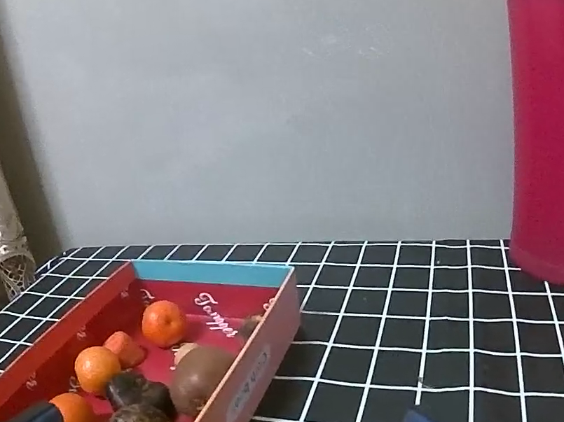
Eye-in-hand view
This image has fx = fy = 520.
Would you be wrong to say the orange near (162, 324) is in neither the centre nor the right of the picture? No.
Trimming one side off the image so that the orange near (162, 324) is cut out, which side goes, the right or left? Left.
